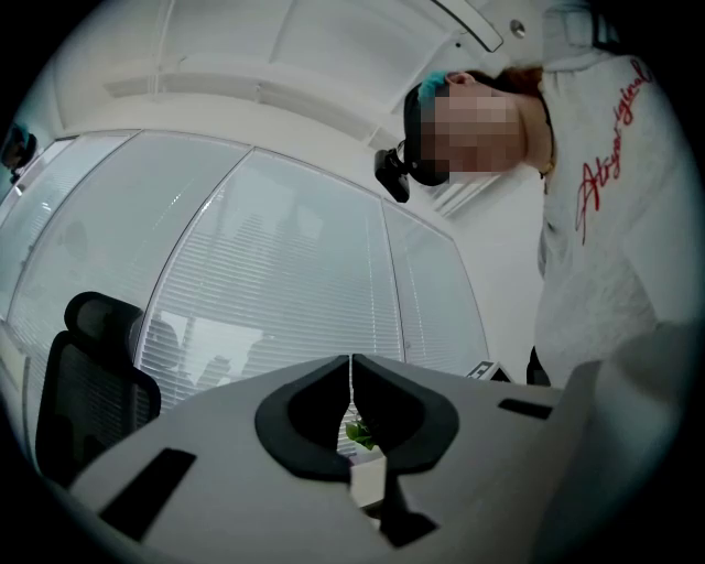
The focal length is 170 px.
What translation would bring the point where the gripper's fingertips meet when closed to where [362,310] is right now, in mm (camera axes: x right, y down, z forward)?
(48, 96, 687)

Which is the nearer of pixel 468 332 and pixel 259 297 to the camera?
pixel 259 297

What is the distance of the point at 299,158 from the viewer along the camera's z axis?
3.513ft

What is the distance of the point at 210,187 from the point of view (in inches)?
25.26

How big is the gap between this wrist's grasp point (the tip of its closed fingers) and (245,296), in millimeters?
612

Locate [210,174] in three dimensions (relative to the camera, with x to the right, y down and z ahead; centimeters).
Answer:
(-78.2, -58.6, 66.5)

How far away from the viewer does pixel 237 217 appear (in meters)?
0.668

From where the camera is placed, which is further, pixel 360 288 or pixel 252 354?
pixel 360 288

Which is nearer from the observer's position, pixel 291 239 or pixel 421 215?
pixel 291 239

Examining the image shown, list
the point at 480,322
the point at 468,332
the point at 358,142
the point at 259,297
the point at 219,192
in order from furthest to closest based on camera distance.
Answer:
the point at 358,142 > the point at 480,322 > the point at 468,332 > the point at 219,192 > the point at 259,297

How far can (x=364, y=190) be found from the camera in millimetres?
1286

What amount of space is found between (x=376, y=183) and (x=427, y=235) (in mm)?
702

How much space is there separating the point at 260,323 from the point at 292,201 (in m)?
0.691

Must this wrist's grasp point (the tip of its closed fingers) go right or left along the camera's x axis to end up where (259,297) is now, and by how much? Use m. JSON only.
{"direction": "left", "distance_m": 0.363}

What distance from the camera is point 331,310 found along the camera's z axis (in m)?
0.719

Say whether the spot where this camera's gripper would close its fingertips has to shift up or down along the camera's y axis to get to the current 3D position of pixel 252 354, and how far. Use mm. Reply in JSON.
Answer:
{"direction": "down", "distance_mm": 207}

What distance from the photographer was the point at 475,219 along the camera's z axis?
66.59 inches

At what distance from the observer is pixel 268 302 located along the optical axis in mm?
601

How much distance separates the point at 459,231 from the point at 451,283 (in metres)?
0.964

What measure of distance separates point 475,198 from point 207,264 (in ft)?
8.748

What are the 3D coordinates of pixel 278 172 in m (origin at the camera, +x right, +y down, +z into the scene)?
(-0.477, -0.699, 0.921)

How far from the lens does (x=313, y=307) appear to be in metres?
0.684

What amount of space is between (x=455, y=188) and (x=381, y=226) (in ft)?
4.353

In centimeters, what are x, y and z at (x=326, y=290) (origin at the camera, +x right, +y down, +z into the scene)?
(-11.3, 4.9, 75.0)

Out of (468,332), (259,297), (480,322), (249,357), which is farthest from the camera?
(480,322)

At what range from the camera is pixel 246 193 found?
2.431ft

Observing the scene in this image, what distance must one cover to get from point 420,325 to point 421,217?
1.167 metres
